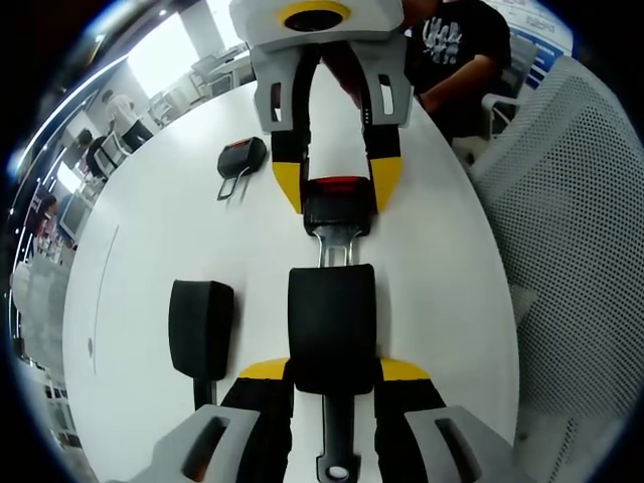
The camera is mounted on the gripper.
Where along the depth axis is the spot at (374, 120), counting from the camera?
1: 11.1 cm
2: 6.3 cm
1: 11.1 cm

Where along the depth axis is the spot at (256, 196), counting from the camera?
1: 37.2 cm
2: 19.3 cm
2: 19.3 cm

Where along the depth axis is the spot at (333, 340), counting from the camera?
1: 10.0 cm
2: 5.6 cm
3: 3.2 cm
1: 10.0 cm

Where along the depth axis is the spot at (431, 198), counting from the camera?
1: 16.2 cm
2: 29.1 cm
1: 16.2 cm

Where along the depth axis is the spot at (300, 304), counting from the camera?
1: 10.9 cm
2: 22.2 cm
1: 10.9 cm

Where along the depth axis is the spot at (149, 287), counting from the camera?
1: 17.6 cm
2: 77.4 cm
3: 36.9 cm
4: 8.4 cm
1: 17.6 cm

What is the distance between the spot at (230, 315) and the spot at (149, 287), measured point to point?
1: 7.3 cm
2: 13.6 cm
2: 13.6 cm

